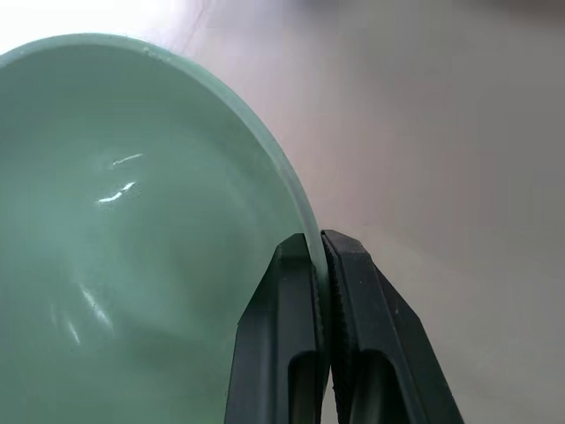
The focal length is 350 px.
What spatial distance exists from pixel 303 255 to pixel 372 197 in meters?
0.078

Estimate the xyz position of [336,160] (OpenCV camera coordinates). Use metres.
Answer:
(0.024, -0.024, 0.154)

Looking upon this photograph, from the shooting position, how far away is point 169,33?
0.232 m

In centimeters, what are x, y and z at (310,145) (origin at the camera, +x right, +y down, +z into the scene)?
(1.3, -3.2, 16.2)

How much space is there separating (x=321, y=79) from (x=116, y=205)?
10.8 cm

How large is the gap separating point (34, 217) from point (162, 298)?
55mm

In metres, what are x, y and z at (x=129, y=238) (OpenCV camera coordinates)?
(-0.056, 0.009, 0.127)

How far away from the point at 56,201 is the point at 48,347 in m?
0.056

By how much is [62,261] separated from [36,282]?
0.49 inches

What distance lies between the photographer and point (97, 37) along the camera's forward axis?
7.8 cm

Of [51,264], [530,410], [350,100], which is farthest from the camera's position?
[350,100]

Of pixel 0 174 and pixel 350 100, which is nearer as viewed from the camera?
pixel 0 174

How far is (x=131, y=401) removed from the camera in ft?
0.422

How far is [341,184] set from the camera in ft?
0.492

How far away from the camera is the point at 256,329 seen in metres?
0.063

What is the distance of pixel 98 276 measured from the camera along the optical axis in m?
0.132

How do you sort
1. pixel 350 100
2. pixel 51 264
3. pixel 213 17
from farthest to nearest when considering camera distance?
pixel 213 17, pixel 350 100, pixel 51 264

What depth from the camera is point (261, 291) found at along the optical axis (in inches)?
2.74

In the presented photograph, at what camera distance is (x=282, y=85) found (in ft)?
0.581

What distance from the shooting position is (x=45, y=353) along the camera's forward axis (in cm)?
13.0

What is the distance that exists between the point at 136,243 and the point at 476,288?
0.397ft

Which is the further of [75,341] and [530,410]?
[75,341]

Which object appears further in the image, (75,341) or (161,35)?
(161,35)
